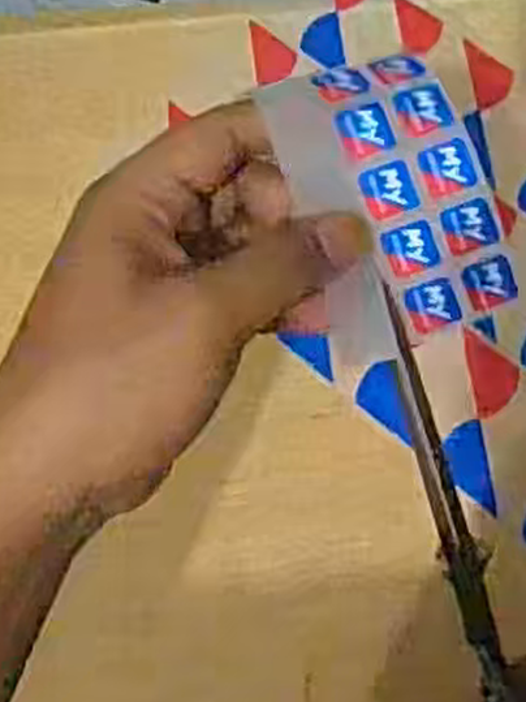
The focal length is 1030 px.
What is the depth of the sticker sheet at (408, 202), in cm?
32.2
